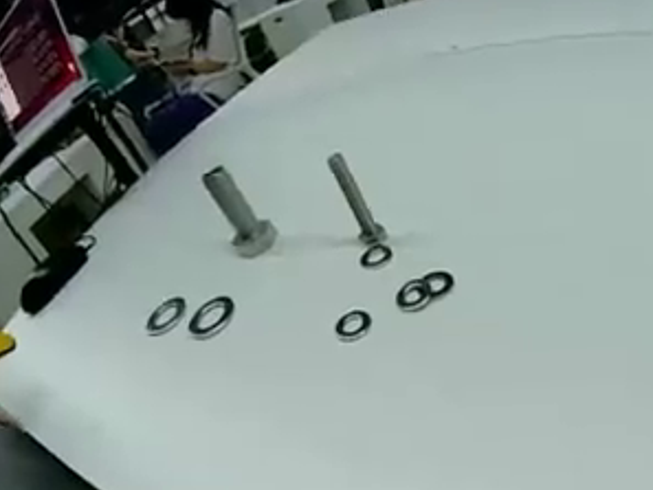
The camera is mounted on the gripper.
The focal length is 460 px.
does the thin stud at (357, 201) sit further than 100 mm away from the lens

yep

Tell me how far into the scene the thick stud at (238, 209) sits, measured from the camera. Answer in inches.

It's about 12.9 in away.

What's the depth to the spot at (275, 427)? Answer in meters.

I'd say 0.202 m.

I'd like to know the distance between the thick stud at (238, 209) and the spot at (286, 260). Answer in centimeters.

~5.3 cm

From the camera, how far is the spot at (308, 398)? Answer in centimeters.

The camera is 20.9 cm from the spot at (308, 398).

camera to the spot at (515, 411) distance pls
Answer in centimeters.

About 15.9 cm from the camera.

